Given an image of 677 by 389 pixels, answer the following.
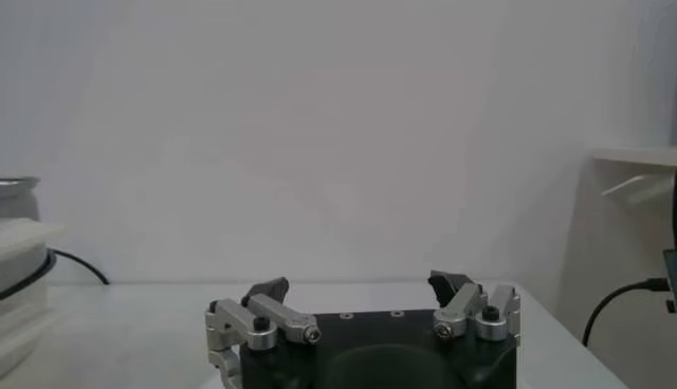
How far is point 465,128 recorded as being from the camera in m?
0.543

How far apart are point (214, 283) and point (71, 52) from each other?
448 millimetres

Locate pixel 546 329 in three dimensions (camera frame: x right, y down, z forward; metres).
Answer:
(0.258, 0.161, 0.435)

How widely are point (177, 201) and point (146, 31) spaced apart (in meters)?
0.276

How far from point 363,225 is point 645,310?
0.416m

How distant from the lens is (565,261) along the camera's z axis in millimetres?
570

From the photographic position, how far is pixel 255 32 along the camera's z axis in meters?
0.533

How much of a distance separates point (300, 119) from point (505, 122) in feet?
1.046

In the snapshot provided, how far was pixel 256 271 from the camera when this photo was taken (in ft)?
2.042

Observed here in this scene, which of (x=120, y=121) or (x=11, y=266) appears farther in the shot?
(x=120, y=121)

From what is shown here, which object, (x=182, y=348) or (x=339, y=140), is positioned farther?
(x=339, y=140)

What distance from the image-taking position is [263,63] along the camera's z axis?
1.779ft

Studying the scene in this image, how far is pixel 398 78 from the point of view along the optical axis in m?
0.534

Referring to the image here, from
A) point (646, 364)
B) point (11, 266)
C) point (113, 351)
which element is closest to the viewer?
point (11, 266)

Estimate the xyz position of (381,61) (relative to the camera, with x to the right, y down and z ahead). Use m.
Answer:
(0.061, -0.212, 0.530)

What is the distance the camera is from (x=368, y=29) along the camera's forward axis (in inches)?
20.52

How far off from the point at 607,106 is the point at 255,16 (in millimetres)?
550

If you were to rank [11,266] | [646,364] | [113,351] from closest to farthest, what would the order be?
1. [11,266]
2. [113,351]
3. [646,364]

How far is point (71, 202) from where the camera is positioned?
619 mm

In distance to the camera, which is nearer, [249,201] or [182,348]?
[182,348]

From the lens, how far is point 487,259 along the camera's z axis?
0.587 m

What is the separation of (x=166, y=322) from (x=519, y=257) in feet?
1.843

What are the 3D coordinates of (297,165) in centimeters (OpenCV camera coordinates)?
(-7.2, -5.9, 57.5)
